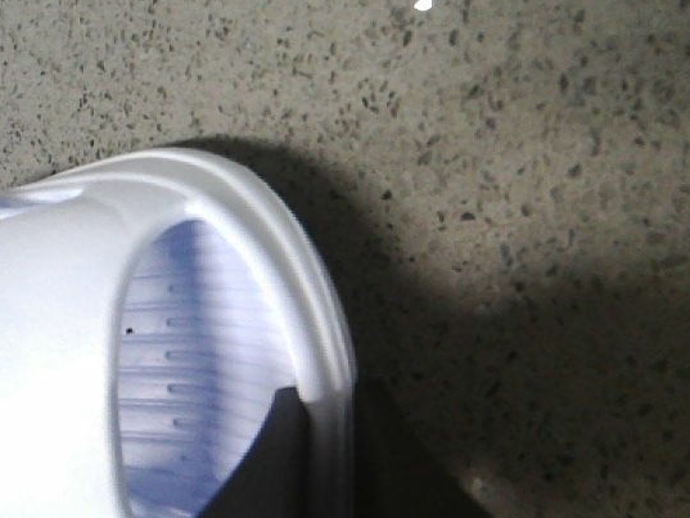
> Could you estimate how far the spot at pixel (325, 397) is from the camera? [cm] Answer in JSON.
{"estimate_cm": 10.6}
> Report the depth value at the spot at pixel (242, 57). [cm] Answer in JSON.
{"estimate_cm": 16.1}
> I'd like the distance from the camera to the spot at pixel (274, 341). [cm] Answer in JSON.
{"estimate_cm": 14.1}
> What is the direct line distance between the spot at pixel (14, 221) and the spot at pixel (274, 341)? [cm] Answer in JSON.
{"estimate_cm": 6.7}
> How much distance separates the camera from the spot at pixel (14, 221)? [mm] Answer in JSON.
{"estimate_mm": 146}
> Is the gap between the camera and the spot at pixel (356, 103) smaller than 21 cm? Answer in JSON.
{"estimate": true}
